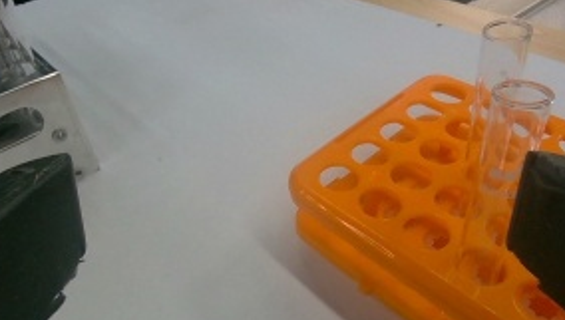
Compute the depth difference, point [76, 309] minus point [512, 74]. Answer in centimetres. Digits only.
5.1
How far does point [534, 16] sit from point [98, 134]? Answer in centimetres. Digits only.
209.6
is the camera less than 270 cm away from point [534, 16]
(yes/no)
yes
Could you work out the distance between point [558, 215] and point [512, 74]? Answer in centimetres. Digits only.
9.2
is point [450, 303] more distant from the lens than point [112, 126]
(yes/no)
no
